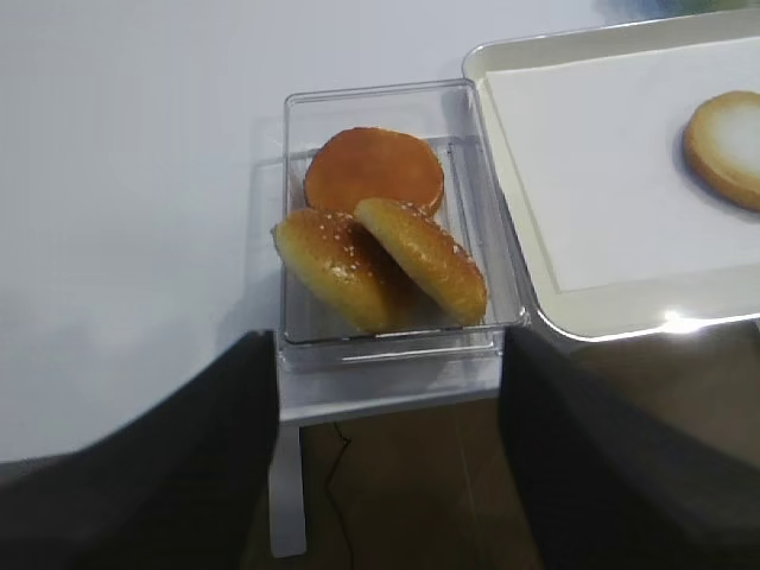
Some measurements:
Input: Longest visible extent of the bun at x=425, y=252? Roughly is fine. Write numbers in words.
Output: nine centimetres
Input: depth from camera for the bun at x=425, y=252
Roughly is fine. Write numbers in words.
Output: twenty-nine centimetres
